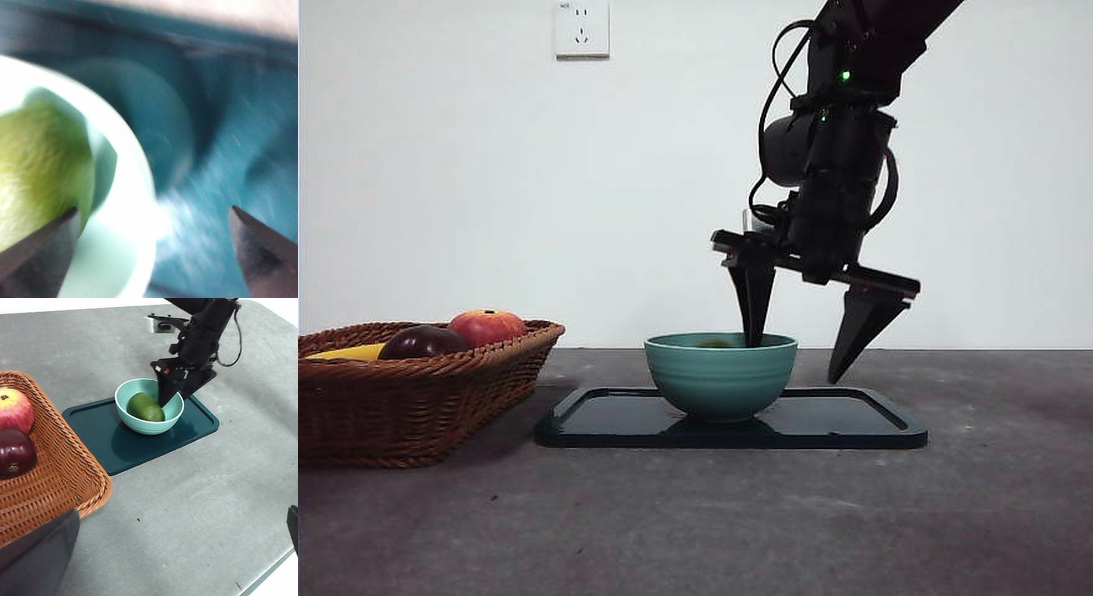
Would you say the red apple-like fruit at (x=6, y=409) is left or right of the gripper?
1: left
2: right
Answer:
1
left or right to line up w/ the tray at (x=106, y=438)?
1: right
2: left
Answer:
2
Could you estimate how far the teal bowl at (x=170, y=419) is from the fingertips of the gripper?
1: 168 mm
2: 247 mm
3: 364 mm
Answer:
3
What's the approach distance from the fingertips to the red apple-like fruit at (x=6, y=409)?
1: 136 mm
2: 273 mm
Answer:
2
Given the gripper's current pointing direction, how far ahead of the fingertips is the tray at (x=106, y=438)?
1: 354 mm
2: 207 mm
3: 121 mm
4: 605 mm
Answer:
1
